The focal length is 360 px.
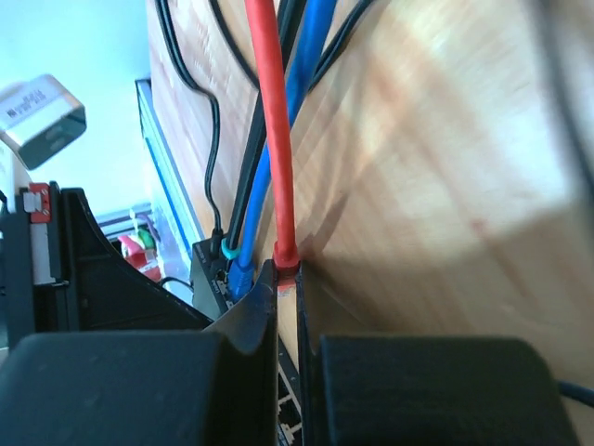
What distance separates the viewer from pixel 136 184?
56.5 centimetres

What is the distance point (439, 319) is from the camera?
0.289ft

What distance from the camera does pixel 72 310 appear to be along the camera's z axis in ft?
0.58

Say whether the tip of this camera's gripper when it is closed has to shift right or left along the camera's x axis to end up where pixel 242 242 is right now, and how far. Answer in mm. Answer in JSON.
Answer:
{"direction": "left", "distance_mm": 23}

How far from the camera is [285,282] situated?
142 millimetres

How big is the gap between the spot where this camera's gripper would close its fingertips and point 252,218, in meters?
0.03

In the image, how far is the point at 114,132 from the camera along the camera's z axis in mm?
447

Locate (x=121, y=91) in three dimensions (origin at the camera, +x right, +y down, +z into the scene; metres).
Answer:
(-0.190, -0.144, 0.395)

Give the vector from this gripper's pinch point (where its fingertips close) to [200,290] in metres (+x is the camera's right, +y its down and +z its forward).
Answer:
(-0.060, 0.025, 0.089)

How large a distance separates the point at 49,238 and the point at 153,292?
0.06m

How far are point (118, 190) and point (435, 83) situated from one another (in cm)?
57.3

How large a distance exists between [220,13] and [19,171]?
12.7 centimetres

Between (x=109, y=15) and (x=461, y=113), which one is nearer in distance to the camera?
(x=461, y=113)

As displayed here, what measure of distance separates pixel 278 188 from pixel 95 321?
143 mm

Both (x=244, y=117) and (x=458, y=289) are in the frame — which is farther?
(x=244, y=117)

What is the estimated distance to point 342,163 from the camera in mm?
106

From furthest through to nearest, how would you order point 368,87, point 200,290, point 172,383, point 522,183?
point 200,290 > point 368,87 > point 522,183 > point 172,383

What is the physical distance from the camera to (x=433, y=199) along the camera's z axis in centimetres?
7.9

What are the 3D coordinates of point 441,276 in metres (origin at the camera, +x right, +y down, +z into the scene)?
(0.035, 0.013, 0.083)

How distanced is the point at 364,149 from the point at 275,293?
50 mm

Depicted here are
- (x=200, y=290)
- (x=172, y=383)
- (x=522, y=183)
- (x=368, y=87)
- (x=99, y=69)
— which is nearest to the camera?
(x=172, y=383)

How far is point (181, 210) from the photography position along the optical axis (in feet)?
1.25

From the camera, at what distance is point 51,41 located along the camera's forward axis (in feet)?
1.03

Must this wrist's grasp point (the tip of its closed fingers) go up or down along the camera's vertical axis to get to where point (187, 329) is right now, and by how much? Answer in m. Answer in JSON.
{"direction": "down", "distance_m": 0.045}

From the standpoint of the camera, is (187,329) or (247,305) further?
(187,329)

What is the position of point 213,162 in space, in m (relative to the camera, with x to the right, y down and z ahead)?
(-0.048, -0.036, 0.218)
